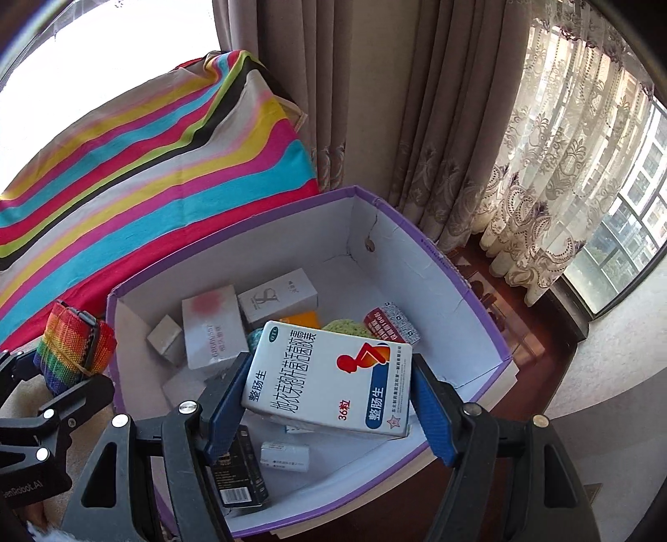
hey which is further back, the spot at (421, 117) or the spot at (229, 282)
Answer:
The spot at (421, 117), I'd say.
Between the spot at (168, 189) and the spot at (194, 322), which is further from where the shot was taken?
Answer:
It would be the spot at (168, 189).
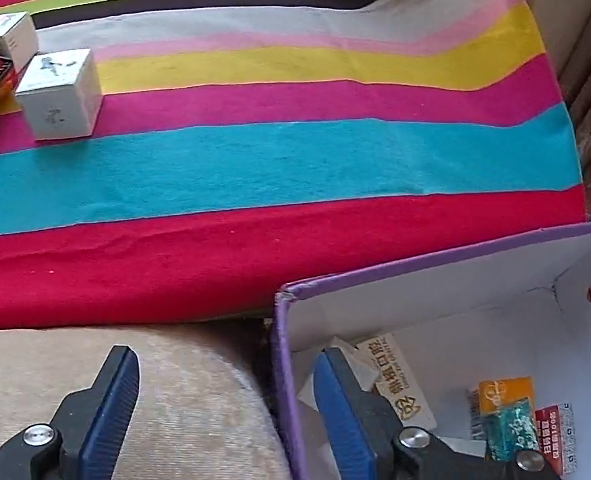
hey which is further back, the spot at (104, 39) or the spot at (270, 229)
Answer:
The spot at (104, 39), I'd say.
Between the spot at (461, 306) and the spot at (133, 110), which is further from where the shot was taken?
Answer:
It would be the spot at (461, 306).
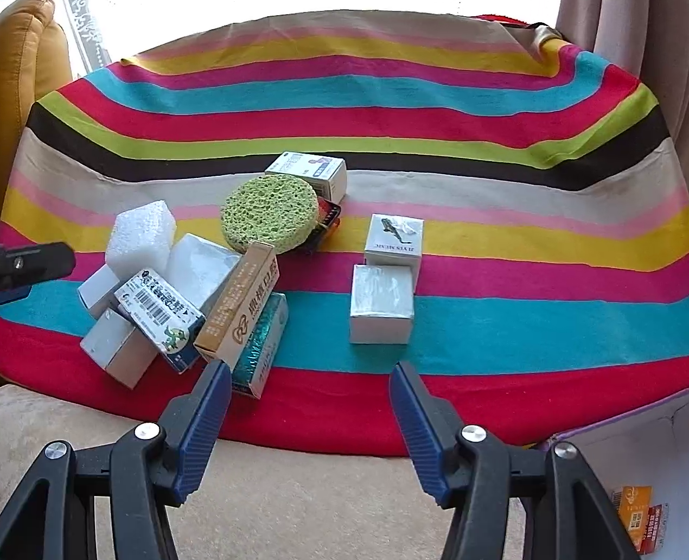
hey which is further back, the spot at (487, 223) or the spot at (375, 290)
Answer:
The spot at (487, 223), I'd say.
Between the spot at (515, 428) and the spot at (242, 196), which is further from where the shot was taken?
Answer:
It would be the spot at (242, 196).
